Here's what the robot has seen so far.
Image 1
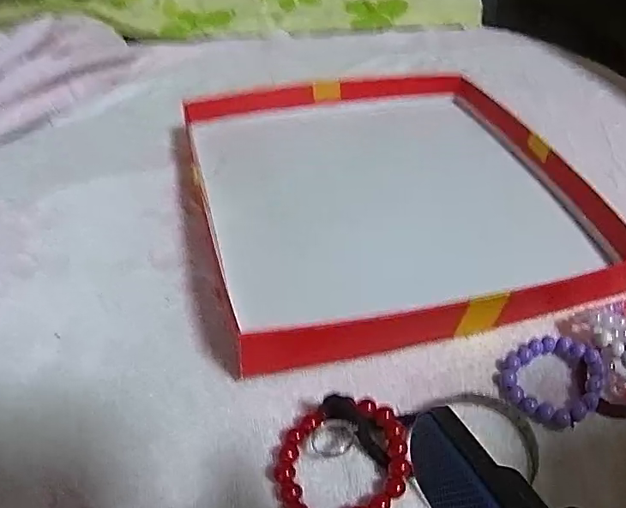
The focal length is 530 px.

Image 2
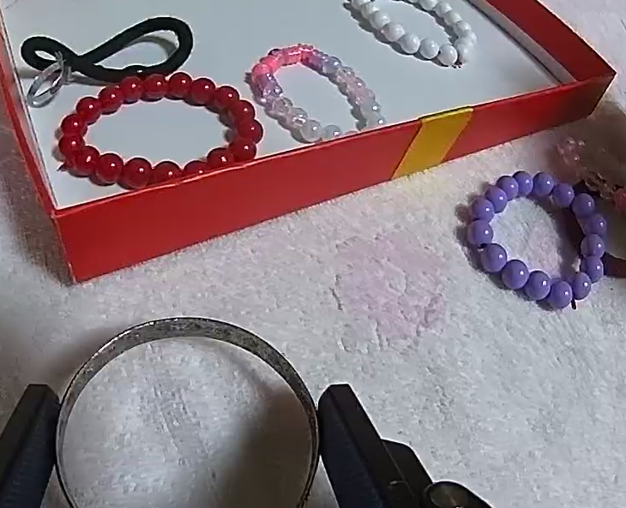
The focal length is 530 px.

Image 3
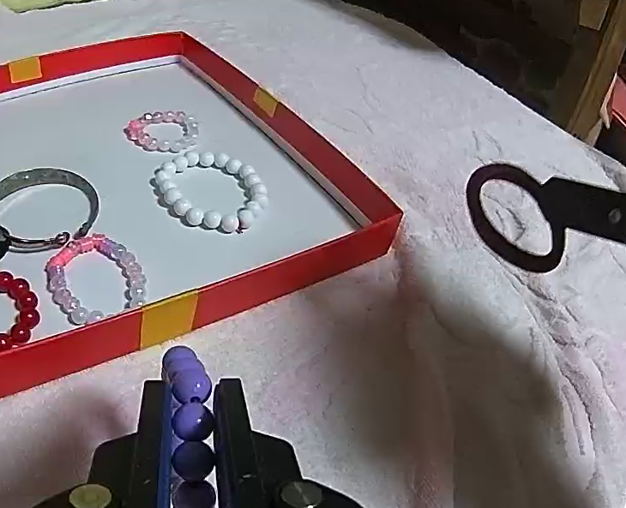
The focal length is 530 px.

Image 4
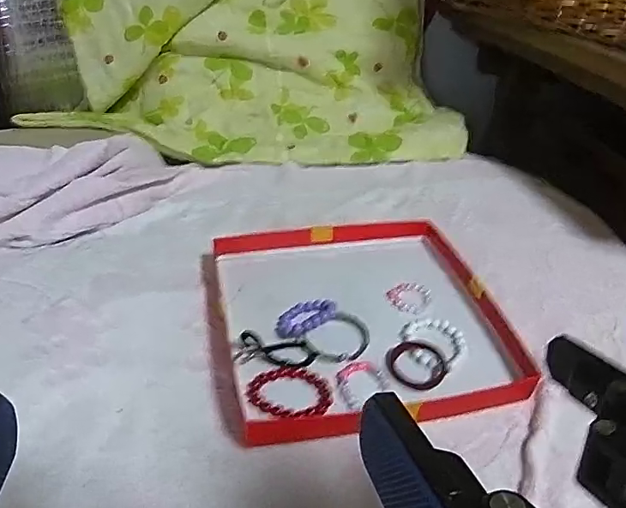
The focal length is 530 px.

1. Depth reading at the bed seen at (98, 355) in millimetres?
452
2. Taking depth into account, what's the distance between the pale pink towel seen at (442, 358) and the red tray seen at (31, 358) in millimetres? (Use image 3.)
186
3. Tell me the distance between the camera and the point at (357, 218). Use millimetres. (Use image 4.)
703
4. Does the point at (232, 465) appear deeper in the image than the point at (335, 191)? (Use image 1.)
no
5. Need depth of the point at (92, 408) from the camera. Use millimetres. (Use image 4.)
401
